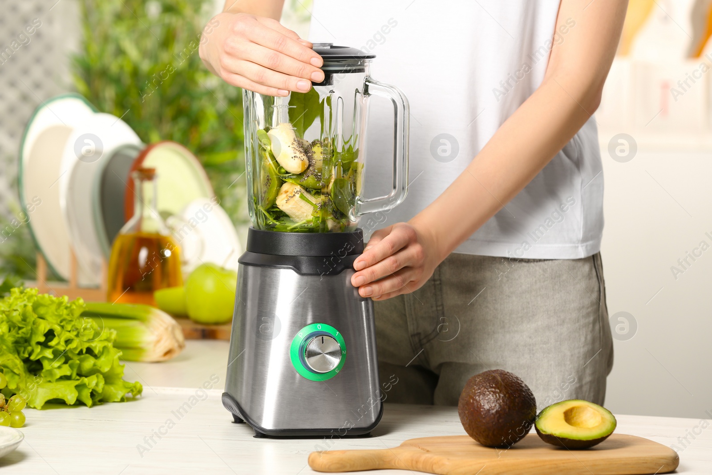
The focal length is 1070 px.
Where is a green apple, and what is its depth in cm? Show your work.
Location: (211, 294)
Edge pixels: (207, 322), (214, 264)
Apparent size = sqrt((214 - 207)^2 + (322 - 264)^2) = 58 px
Real size ≈ 8.4 cm
Depth = focal length * real size / apparent size = 1070 * 8.4 / 58 = 155.0 cm
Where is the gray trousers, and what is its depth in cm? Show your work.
Location: (498, 330)
Edge pixels: (377, 341), (607, 320)
Apparent size = sqrt((607 - 377)^2 + (341 - 320)^2) = 231 px
Real size ≈ 26.3 cm
Depth = focal length * real size / apparent size = 1070 * 26.3 / 231 = 121.8 cm
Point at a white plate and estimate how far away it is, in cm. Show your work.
Location: (48, 175)
Edge pixels: (49, 266), (52, 98)
Apparent size = sqrt((52 - 49)^2 + (266 - 98)^2) = 168 px
Real size ≈ 29.0 cm
Depth = focal length * real size / apparent size = 1070 * 29.0 / 168 = 184.7 cm
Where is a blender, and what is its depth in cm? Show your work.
Location: (310, 256)
Edge pixels: (293, 433), (330, 46)
Apparent size = sqrt((330 - 293)^2 + (433 - 46)^2) = 389 px
Real size ≈ 37.4 cm
Depth = focal length * real size / apparent size = 1070 * 37.4 / 389 = 102.9 cm
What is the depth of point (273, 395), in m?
1.02
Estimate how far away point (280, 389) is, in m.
1.02
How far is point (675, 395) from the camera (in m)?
2.38
